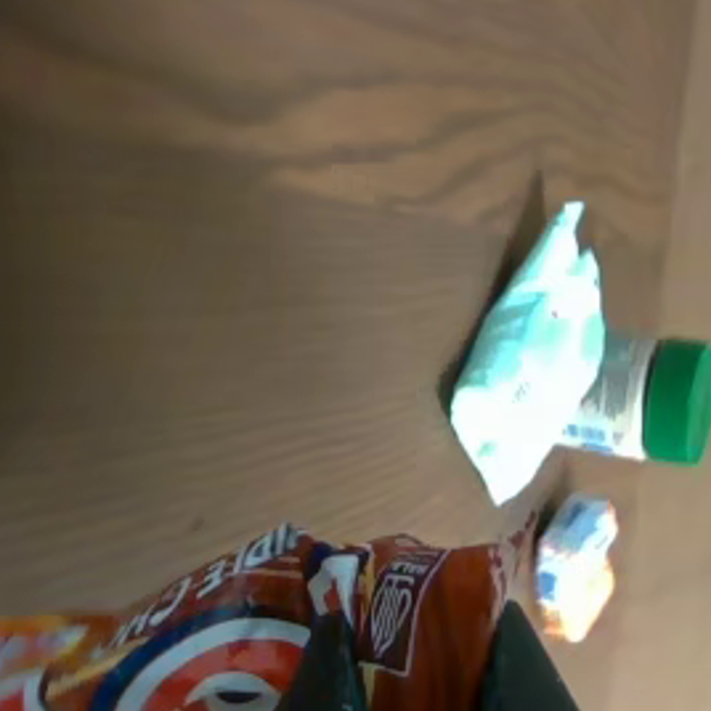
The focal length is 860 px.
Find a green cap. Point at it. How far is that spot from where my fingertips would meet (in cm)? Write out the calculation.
Where the fingertips would meet: pixel (407, 684), depth ≈ 9.5 cm
Green cap: pixel (677, 412), depth ≈ 43.1 cm
Forward = object depth - fingertip depth = 43.1 - 9.5 = 33.6 cm
Right of the fingertips ≈ 13.5 cm
Down from the fingertips ≈ -1.3 cm
Total distance = sqrt(forward^2 + right^2 + down^2) = sqrt(33.6^2 + 13.5^2 + (-1.3)^2) = 36.2 cm
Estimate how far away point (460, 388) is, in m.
0.376
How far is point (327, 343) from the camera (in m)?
0.295
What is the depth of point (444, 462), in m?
0.384
